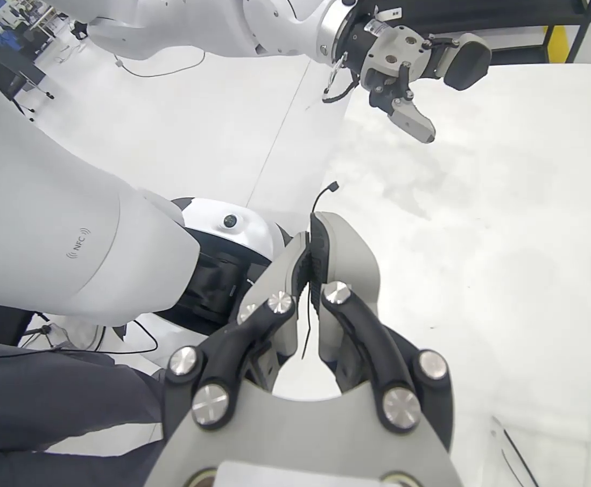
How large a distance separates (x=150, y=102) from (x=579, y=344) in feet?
9.372

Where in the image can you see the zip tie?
[331,186]

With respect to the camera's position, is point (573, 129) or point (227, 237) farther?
point (227, 237)

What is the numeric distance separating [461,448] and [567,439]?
0.316ft

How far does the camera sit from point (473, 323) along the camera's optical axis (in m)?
0.278

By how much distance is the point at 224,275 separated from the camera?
35.27 inches

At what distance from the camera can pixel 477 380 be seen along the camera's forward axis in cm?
26.0

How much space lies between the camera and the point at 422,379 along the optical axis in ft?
0.214

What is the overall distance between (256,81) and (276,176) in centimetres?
95.1

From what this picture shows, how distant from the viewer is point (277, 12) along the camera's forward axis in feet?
0.856

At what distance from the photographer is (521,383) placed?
24.4 centimetres

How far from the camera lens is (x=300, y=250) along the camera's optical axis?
0.116 meters

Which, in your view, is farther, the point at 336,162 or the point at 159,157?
the point at 159,157

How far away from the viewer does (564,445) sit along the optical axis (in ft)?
0.699

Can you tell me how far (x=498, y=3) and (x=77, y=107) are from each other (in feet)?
12.515

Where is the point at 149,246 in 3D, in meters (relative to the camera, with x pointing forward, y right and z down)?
(0.393, -0.221, 0.005)

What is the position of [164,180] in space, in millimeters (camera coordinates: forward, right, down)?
(1732, -881, -427)

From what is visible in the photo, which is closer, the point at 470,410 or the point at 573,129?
the point at 470,410
